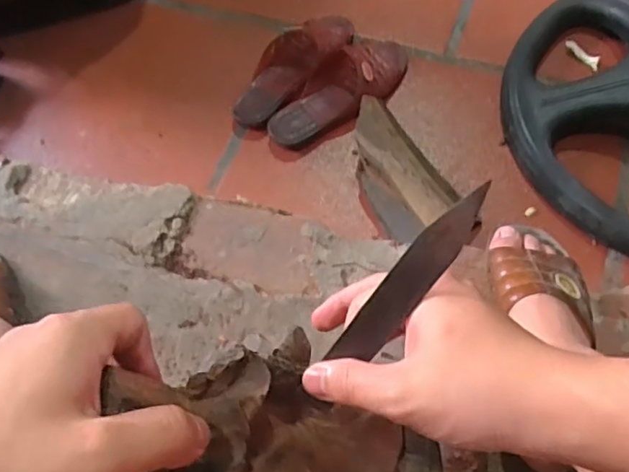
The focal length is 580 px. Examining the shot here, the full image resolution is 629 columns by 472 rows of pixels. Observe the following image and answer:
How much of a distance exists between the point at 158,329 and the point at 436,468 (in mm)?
328

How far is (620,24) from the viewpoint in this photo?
738mm

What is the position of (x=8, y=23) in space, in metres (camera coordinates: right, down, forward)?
(-0.458, -0.318, 0.886)

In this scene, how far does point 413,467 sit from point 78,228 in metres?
0.45

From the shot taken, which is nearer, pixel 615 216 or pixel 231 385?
pixel 231 385

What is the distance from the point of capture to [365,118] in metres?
0.71

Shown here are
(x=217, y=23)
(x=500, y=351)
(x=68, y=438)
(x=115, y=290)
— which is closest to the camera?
(x=68, y=438)

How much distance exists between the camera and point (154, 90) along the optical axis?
0.85 m

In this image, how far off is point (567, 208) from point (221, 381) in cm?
54.1

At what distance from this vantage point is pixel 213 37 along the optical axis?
0.88 m

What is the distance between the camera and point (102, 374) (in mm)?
240

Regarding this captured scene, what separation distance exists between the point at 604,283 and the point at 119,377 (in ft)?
1.94

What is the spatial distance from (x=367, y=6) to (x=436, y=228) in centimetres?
73.3

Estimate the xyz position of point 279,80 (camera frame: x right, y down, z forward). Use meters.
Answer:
(-0.048, -0.217, 0.805)

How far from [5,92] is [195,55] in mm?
273

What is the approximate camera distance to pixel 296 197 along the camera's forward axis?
0.75 m

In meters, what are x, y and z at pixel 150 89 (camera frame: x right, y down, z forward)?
(-0.238, -0.212, 0.849)

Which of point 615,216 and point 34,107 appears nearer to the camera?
point 615,216

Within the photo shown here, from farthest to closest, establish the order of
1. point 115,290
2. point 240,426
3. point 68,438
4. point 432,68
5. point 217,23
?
point 217,23 > point 432,68 > point 115,290 > point 240,426 > point 68,438

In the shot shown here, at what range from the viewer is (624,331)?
21.70 inches

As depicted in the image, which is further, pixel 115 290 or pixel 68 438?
pixel 115 290

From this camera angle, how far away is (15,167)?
69.4 centimetres

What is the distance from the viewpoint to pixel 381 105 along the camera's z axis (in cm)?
76.7
